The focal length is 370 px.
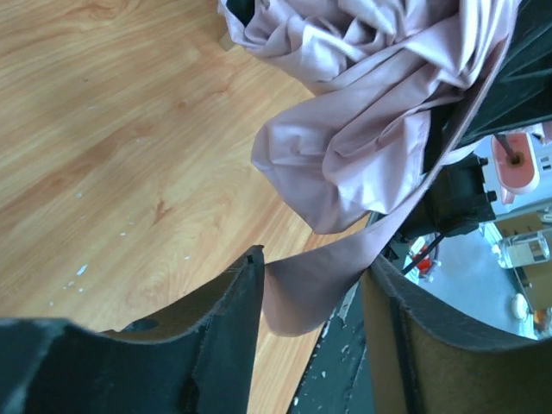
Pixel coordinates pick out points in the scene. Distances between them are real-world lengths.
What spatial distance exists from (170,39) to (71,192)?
0.192 meters

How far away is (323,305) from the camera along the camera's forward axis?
0.452ft

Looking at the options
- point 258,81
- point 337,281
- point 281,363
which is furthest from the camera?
point 258,81

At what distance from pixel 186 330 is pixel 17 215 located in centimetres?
23.6

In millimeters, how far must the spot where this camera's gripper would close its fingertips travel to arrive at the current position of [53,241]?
198

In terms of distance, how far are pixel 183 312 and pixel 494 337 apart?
64 mm

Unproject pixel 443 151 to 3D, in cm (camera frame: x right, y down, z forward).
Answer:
(5.6, -1.9, 12.0)

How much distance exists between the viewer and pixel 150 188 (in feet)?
1.046

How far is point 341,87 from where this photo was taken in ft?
0.397

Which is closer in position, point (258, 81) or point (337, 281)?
point (337, 281)

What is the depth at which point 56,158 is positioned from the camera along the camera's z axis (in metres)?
0.280

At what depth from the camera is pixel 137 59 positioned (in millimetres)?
350

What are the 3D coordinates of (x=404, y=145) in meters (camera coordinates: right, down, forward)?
(0.041, -0.020, 0.116)

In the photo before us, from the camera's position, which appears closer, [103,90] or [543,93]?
[543,93]

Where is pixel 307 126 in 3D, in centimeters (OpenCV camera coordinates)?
(1.1, -2.8, 13.1)

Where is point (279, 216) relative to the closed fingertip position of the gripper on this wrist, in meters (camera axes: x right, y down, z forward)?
(-0.009, -0.009, 0.257)

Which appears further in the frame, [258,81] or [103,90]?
[258,81]

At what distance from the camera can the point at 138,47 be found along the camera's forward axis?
0.355m

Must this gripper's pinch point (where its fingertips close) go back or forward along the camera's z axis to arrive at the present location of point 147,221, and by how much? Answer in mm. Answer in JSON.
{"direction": "forward", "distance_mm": 160}

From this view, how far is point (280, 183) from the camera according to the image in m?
0.143

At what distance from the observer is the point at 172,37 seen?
1.262ft

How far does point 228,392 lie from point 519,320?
92.7cm

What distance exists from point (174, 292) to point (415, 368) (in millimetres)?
259

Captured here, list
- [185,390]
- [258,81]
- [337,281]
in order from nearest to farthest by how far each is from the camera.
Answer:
[185,390]
[337,281]
[258,81]

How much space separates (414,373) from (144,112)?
32.2 cm

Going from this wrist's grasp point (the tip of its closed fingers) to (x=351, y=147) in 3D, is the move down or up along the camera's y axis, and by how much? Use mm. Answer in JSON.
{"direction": "up", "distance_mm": 39}

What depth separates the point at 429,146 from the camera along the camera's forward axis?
4.86 inches
